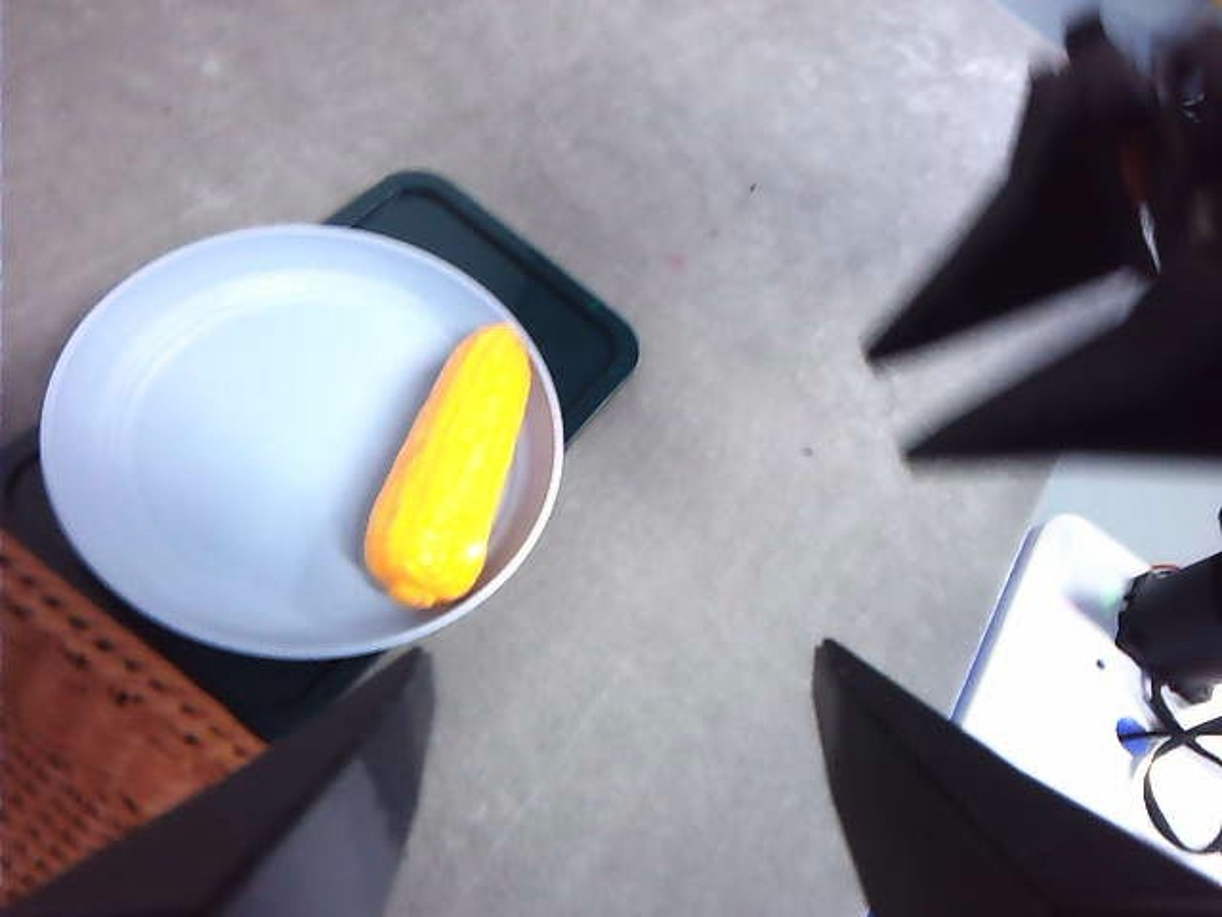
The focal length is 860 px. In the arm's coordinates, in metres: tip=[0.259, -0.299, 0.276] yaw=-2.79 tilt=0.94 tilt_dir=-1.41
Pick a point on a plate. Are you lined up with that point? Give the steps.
Plate: at (231, 405)
Going straight down, the gripper lands at: (463, 881)
Gap right in the image ≈ -0.121 m
Gap up in the image ≈ 0.184 m
Image right, in the arm's axes = (cos(yaw), sin(yaw)) = (cos(-2.79), sin(-2.79)) = (-0.939, -0.344)
Image up, in the arm's axes = (-sin(yaw), cos(yaw)) = (0.344, -0.939)
Move = gap right × image right + gap up × image up = -0.121 × (-0.939, -0.344) + 0.184 × (0.344, -0.939) = (0.177, -0.131) m
Goal = tip + move = (0.259, -0.299) + (0.177, -0.131) = (0.436, -0.430) m
Distance to move = √(0.177² + (-0.131)²) = 0.220 m
Lined up (within 0.02 m)? 0.220 ≥ 0.02, so no
